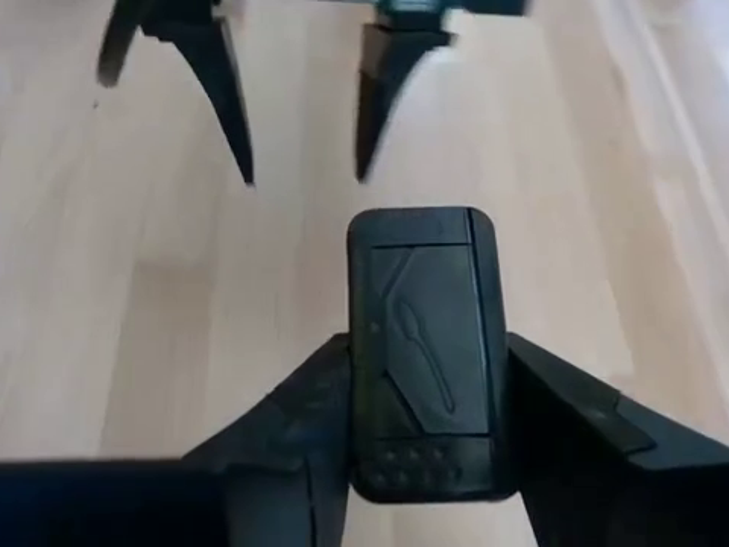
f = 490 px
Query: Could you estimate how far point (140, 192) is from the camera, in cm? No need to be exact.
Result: I'd estimate 30 cm.
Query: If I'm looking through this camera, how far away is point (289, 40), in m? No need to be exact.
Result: Its depth is about 0.37 m.
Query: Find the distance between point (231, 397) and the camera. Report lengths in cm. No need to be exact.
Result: That's 25 cm.
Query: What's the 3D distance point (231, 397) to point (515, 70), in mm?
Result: About 304 mm apart.
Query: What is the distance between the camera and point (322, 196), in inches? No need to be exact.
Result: 12 in, roughly.
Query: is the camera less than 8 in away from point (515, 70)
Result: No.
